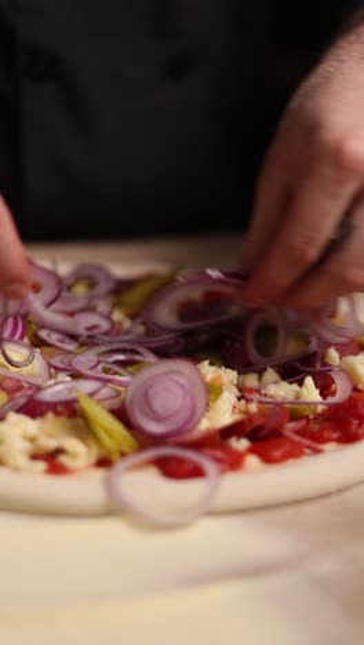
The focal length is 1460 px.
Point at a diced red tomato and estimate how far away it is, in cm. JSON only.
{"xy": [277, 449], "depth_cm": 66.3}
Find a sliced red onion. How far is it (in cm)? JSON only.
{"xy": [148, 510], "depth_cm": 62.7}
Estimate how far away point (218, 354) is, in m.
0.76
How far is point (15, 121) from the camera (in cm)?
89.8
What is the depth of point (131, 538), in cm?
62.3
